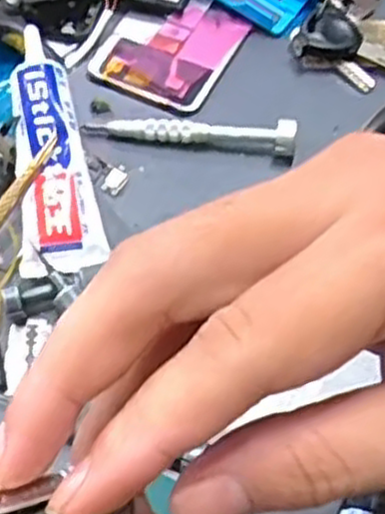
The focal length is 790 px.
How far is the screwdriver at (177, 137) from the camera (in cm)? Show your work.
Edge pixels: (82, 132), (297, 137)
Actual size parallel to the image plane: about 11.2 cm
Apparent size = sqrt((297 - 82)^2 + (137 - 132)^2) = 215 px
Distance from the camera = focal length * actual size / apparent size = 790 * 11.2 / 215 = 41.2 cm
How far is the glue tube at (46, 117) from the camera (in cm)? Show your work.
Edge pixels: (36, 27), (52, 267)
Actual size parallel to the image plane: about 12.3 cm
Apparent size = sqrt((52 - 36)^2 + (267 - 27)^2) = 241 px
Distance from the camera = focal length * actual size / apparent size = 790 * 12.3 / 241 = 40.3 cm
